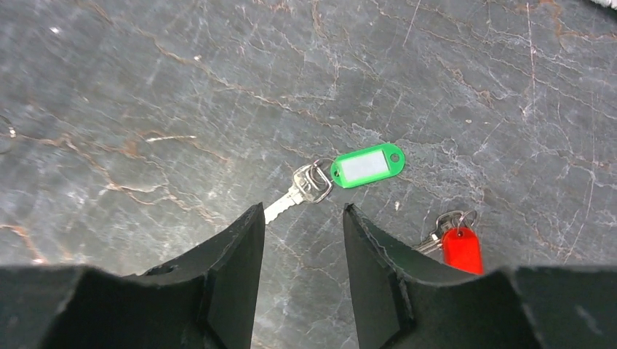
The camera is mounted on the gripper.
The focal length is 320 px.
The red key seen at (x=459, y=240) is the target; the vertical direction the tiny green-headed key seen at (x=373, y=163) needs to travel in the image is down.
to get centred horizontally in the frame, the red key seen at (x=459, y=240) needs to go left.
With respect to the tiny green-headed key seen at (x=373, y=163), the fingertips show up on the left side of the frame.
